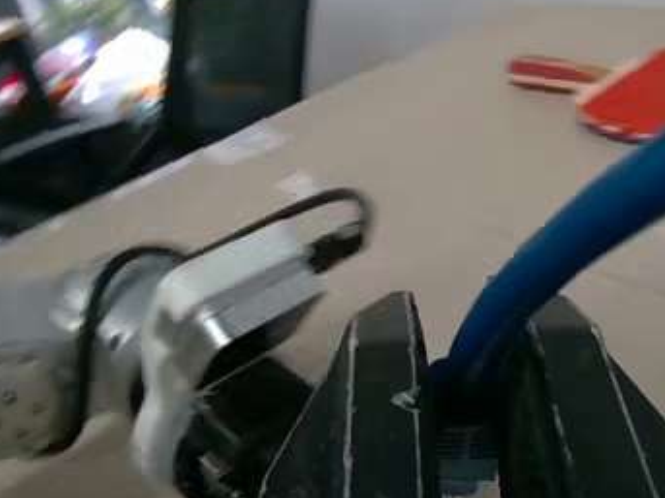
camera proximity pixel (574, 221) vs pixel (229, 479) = pixel (574, 221)
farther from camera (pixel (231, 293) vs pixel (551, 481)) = pixel (231, 293)
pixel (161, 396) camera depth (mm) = 254
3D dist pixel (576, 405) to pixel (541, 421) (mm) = 3
